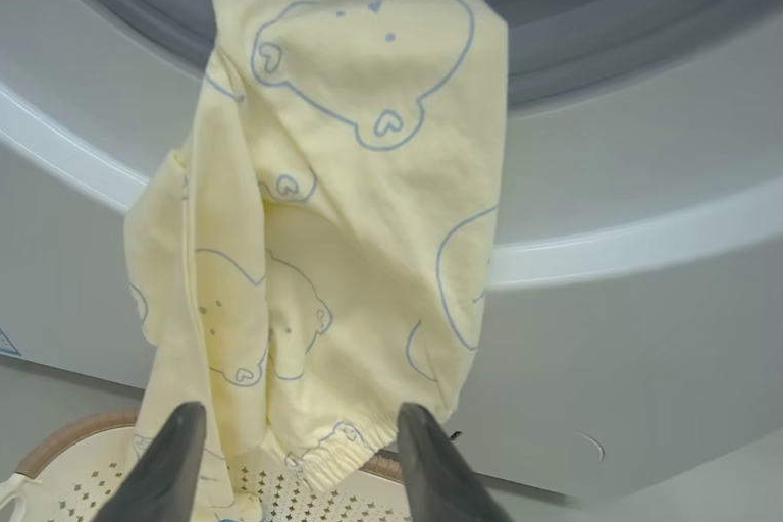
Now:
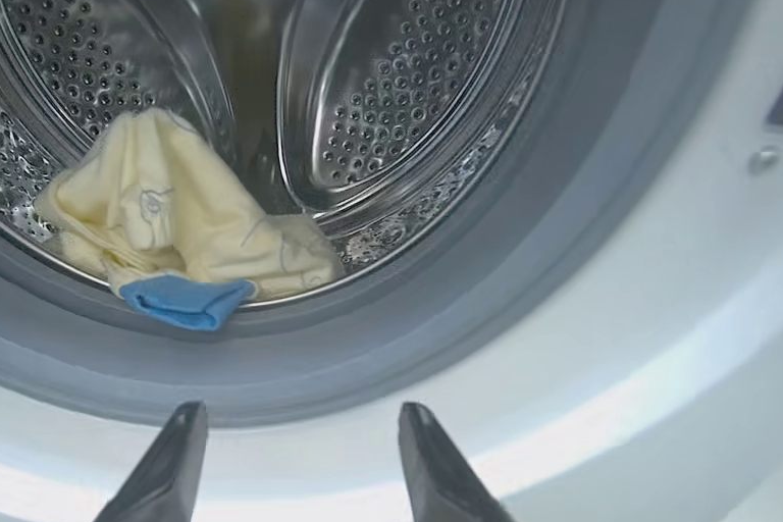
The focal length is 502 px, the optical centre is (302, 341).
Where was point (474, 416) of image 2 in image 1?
[667, 166]
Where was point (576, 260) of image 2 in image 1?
out of view
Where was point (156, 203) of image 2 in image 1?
out of view
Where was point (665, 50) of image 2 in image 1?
out of view
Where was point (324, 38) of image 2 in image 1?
out of view
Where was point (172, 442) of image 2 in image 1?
on the gripper
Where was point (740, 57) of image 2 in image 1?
out of view
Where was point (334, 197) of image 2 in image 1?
out of view
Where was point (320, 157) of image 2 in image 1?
out of view
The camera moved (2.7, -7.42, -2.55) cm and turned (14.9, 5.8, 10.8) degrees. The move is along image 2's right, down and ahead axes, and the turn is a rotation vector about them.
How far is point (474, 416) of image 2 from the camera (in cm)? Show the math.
Match in image 1: (667, 166)
Lens distortion: too large to triangulate
Depth: about 23.9 cm
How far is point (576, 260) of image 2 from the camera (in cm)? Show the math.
Match in image 1: out of view, so can't triangulate
Depth: about 18.2 cm
